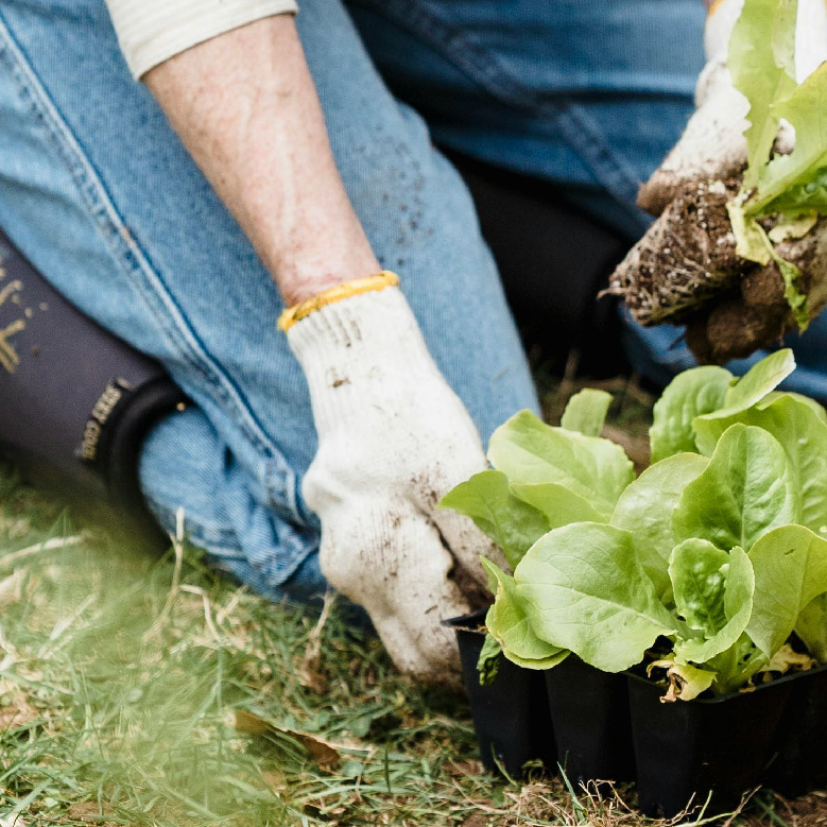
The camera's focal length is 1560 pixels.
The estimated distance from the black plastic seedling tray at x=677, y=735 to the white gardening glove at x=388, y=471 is 21.8 cm.
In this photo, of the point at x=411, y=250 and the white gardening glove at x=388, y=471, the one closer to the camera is the white gardening glove at x=388, y=471.
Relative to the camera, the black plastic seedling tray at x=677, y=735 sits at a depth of 68.7 cm.
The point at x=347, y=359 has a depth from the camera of 81.9 cm.
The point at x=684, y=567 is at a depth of 67.3 cm.
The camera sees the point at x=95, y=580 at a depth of 92.4 cm.
